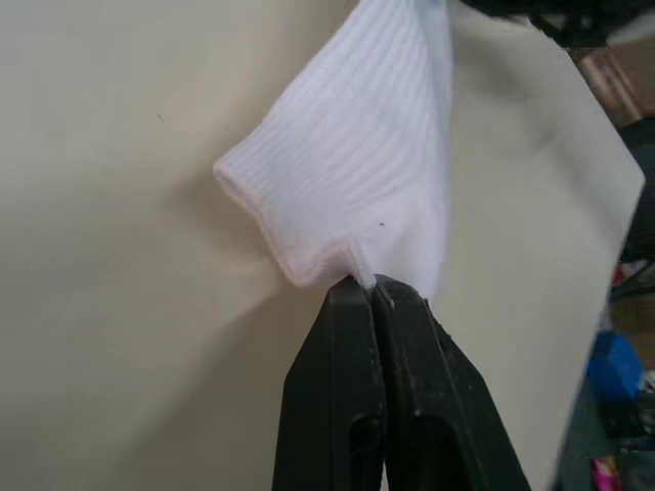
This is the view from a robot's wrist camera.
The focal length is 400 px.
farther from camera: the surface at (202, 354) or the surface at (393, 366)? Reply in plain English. The surface at (202, 354) is farther.
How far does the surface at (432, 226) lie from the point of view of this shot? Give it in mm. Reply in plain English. It's about 112 mm away.
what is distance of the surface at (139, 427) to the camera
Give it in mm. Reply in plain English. Its depth is about 81 mm.
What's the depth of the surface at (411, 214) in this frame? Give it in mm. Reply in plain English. Roughly 110 mm.
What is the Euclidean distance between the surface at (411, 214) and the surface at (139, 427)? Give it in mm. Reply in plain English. Roughly 81 mm.
